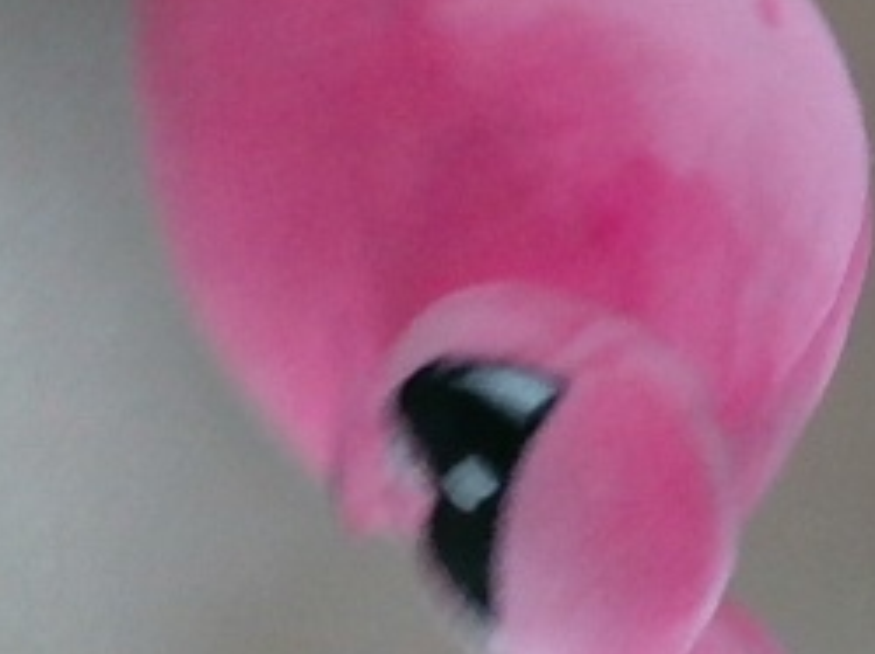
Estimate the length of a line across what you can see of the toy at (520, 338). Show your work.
True size ~ 11.5 cm
Endpoints: (337, 506), (836, 51)
Size in pixels = sqrt((836 - 337)**2 + (506 - 51)**2) = 675 px
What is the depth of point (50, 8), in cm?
32.0
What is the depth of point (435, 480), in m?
0.19
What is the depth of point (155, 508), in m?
0.44
